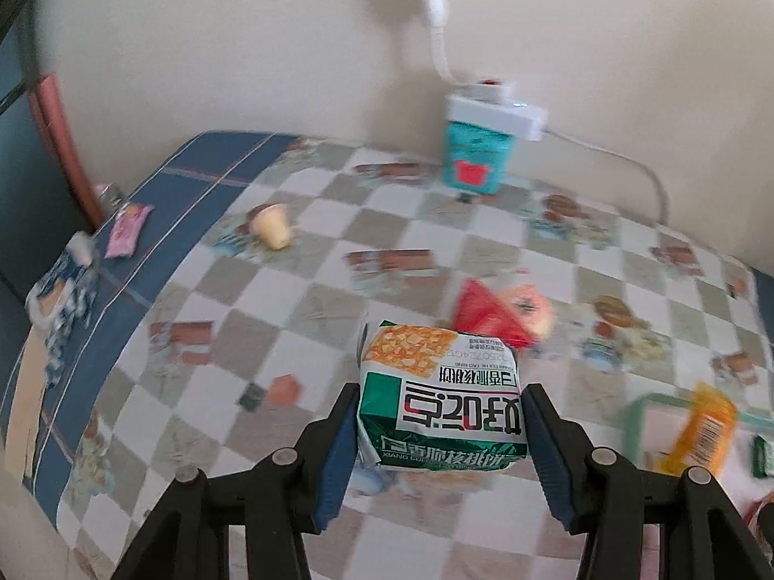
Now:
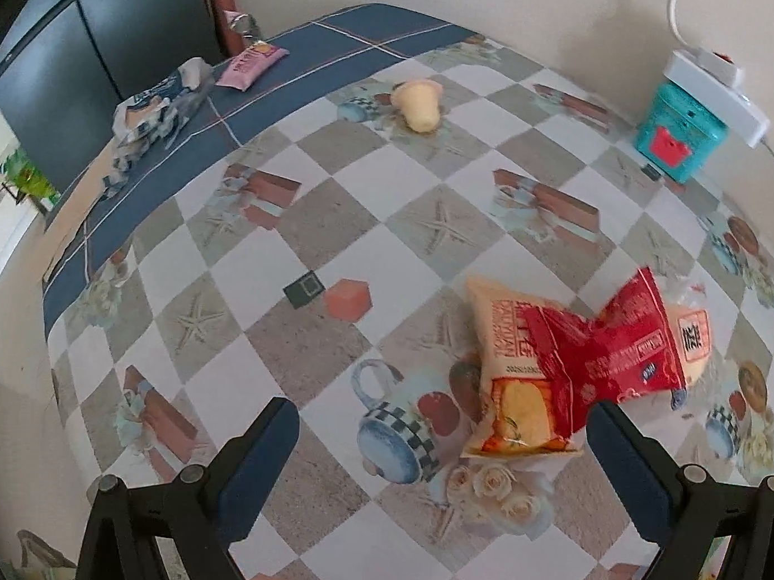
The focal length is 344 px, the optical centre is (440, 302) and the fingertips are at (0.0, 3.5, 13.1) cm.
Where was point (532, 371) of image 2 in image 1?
[421, 381]
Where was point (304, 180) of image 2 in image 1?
[214, 318]
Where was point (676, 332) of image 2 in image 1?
[514, 309]
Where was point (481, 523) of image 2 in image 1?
[446, 494]
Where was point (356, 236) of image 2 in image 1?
[270, 345]
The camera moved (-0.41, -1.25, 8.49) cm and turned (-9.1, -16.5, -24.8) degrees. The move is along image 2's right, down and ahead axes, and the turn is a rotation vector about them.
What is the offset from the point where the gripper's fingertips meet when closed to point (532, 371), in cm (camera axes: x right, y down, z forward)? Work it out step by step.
Same point in image 1: (421, 381)
Lens distortion: too large to triangulate
Depth: about 16.8 cm
Right of the camera: about 4.7 cm
Down from the camera: about 3.5 cm
Offset = (right, down, depth) - fingertips = (4.7, 3.5, 16.8) - (0.0, 3.5, 13.1) = (4.7, 0.0, 3.7) cm
Between the fingers? no
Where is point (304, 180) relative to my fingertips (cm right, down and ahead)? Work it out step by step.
Same point in image 1: (214, 318)
Lens distortion: too large to triangulate
Depth: about 25.3 cm
Right of the camera: about -11.1 cm
Down from the camera: about -10.0 cm
Offset = (right, down, depth) - fingertips = (-11.1, -10.0, 25.3) - (0.0, 3.5, 13.1) = (-11.1, -13.5, 12.2) cm
Between the fingers? no
